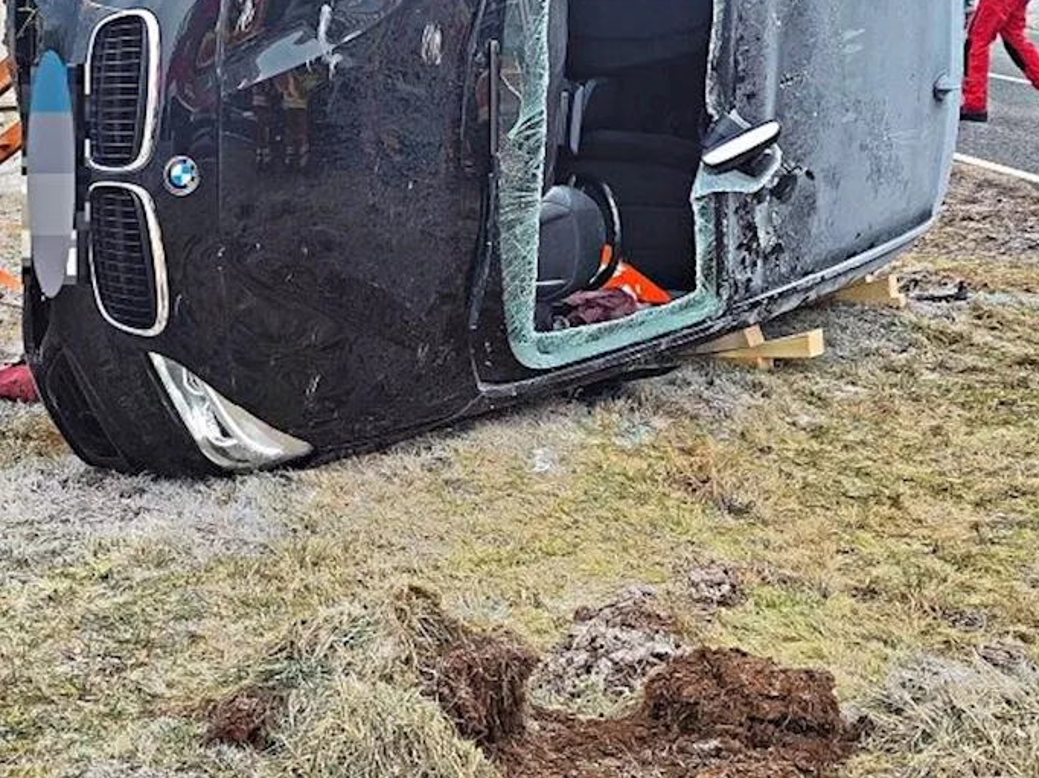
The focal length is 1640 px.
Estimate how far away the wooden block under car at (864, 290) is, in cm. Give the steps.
Edge pixels: (833, 296), (904, 297)
Real span ≈ 26.9 cm
Span in the image = √((904 − 833)² + (297 − 296)²) = 71 px
Distance = focal length × real span ÷ span in the image = 1640 × 26.9 ÷ 71 = 621.4 cm
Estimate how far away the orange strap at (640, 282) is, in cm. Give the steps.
Edge pixels: (617, 264), (669, 301)
Real span ≈ 21.2 cm
Span in the image = √((669 − 617)² + (301 − 264)²) = 64 px
Distance = focal length × real span ÷ span in the image = 1640 × 21.2 ÷ 64 = 543.2 cm
